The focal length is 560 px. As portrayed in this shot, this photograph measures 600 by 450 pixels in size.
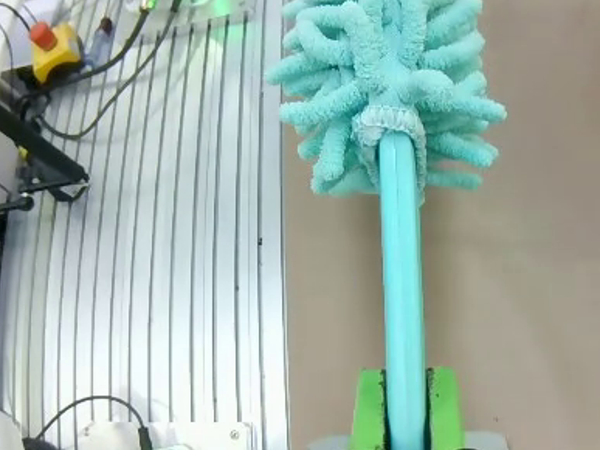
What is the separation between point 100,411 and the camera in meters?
0.679

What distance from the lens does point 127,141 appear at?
2.606 ft

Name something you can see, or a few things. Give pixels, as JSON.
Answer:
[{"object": "duster", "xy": [402, 301]}]

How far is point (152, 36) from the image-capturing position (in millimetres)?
831

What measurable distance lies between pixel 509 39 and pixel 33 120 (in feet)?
2.402

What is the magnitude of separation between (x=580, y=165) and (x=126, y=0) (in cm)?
75.5

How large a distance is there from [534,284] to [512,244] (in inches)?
1.62

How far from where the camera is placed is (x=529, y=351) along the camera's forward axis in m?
0.437

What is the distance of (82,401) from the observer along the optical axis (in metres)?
0.689

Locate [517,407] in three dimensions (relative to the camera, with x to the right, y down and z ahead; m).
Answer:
(0.178, 0.153, 0.425)

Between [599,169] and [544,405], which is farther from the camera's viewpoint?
[599,169]

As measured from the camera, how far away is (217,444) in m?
0.617

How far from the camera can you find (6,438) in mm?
324

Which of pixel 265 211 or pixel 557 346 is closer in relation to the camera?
pixel 557 346

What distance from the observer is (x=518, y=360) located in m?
0.437

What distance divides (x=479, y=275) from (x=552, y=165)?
0.127 meters

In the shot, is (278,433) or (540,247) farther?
(278,433)

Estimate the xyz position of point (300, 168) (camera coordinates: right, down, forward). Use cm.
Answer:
(-0.1, -5.6, 54.9)
